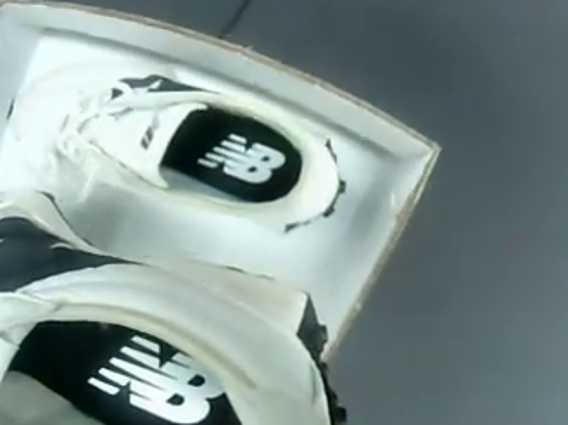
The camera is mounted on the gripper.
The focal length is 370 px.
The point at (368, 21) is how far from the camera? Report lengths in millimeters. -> 297 millimeters
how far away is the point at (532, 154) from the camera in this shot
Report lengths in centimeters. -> 31.4 centimeters
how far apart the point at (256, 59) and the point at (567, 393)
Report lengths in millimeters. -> 563 millimeters
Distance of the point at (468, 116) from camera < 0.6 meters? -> yes
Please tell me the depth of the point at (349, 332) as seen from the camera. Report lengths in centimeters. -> 33.7 centimeters
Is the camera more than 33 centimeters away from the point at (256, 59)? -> no
